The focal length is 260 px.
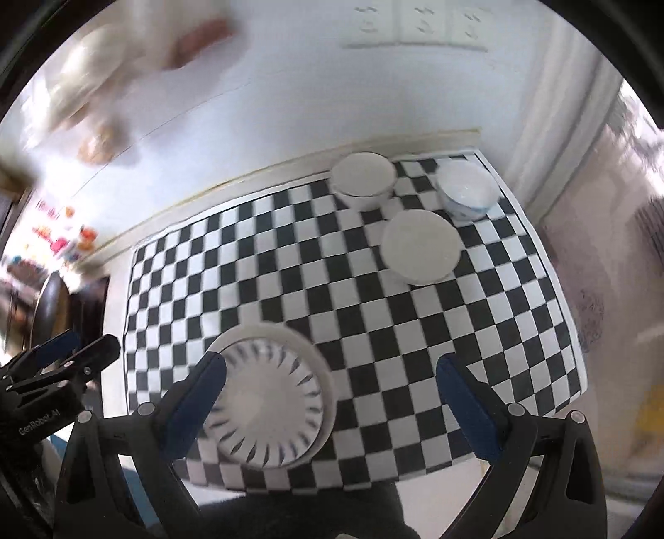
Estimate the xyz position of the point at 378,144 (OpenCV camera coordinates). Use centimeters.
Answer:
(9.7, -25.8, 42.5)

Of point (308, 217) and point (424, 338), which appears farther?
point (308, 217)

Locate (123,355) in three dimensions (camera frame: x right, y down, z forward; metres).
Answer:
(-0.445, 0.166, 0.398)

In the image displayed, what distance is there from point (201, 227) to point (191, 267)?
8.9 cm

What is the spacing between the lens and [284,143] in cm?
40.7

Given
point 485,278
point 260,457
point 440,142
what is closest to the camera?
point 260,457

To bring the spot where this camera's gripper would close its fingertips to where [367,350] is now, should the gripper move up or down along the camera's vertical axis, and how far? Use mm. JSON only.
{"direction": "down", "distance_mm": 61}

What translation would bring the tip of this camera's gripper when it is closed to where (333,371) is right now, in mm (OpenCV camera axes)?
(8, 91, 206)

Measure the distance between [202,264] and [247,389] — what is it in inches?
9.69

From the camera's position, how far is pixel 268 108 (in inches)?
13.02

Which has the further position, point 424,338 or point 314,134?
point 314,134

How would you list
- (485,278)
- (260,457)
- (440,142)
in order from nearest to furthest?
(260,457) → (485,278) → (440,142)

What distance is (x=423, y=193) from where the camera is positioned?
405 millimetres

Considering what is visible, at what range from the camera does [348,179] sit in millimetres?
397

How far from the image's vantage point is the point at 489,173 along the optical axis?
327 millimetres

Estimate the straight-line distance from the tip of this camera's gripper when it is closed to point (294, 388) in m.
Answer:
0.222

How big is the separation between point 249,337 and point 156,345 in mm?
238

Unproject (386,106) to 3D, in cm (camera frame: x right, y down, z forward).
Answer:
(10.3, -30.5, 35.9)

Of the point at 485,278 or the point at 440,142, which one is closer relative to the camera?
the point at 485,278

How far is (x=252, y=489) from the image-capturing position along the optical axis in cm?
28.3

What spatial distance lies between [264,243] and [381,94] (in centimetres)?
33.1

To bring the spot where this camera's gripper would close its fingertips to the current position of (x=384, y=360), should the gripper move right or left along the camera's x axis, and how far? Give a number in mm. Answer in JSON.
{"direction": "right", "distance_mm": 77}

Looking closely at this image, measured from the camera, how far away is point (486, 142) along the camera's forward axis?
42.2 cm

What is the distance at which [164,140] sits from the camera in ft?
1.058

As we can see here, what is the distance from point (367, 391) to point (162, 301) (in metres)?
0.410

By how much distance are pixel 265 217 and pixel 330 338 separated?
24.5 centimetres

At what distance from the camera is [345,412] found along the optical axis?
12.35 inches
